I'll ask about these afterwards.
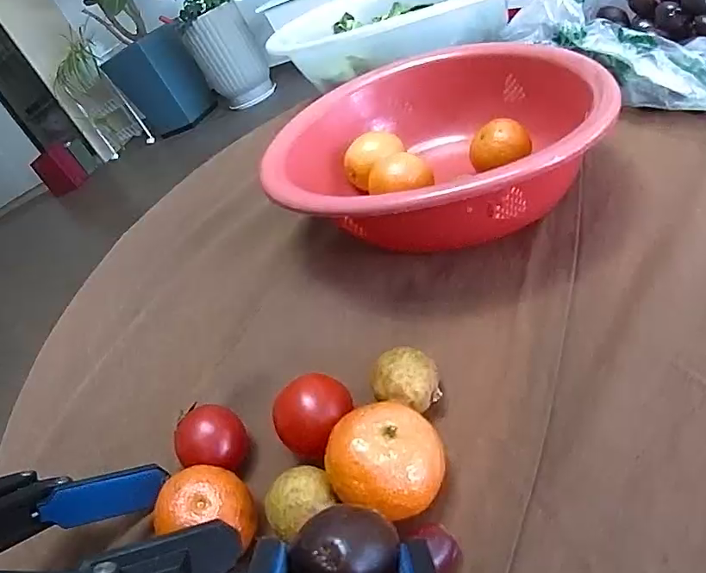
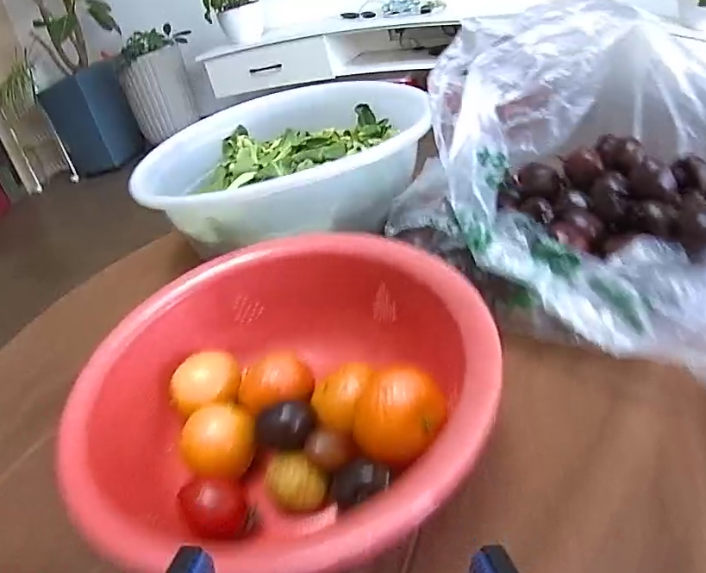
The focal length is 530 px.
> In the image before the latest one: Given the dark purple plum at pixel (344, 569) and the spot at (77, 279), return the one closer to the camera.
dark purple plum at pixel (344, 569)
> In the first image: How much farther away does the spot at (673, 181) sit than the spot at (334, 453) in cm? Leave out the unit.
8.7
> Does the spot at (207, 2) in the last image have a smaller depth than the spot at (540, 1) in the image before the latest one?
No
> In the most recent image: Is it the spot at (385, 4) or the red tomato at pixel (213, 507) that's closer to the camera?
red tomato at pixel (213, 507)
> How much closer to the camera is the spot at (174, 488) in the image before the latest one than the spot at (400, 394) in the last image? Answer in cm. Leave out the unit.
2.7
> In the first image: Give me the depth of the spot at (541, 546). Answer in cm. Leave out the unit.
14.3
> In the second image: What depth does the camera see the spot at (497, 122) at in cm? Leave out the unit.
29.0
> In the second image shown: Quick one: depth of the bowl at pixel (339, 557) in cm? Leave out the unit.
14.0
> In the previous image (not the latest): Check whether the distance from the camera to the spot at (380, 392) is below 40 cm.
Yes
